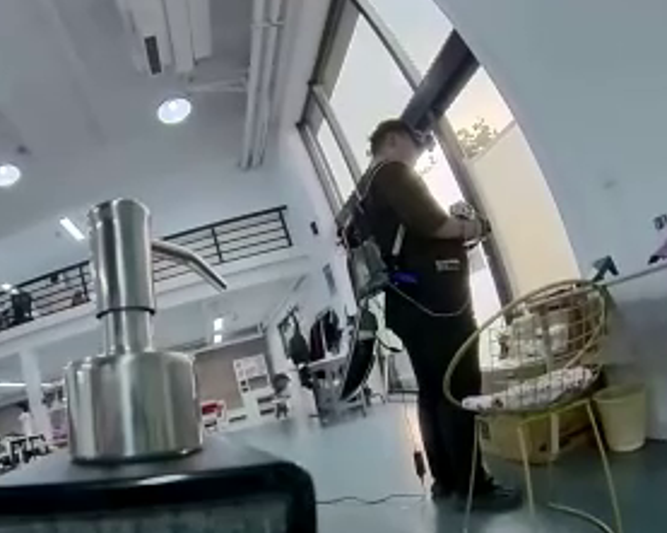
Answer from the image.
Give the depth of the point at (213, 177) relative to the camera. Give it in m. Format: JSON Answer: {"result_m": 6.73}
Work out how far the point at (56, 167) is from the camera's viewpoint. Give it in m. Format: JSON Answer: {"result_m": 5.24}
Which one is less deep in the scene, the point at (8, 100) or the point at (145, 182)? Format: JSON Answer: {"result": "point at (8, 100)"}
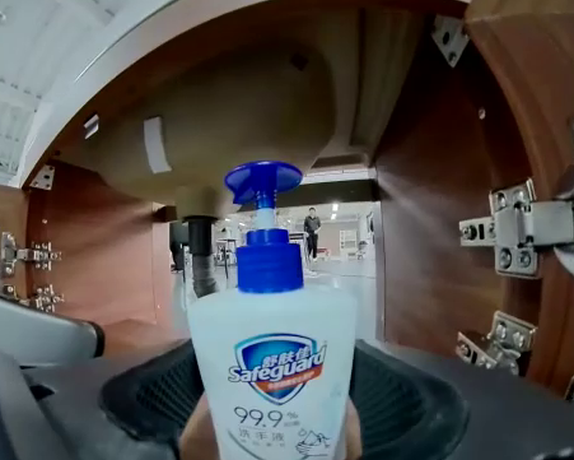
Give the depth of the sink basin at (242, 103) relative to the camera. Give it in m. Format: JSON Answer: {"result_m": 0.15}
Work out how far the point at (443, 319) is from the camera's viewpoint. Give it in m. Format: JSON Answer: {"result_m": 0.13}
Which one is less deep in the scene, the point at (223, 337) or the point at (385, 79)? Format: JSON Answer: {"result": "point at (223, 337)"}
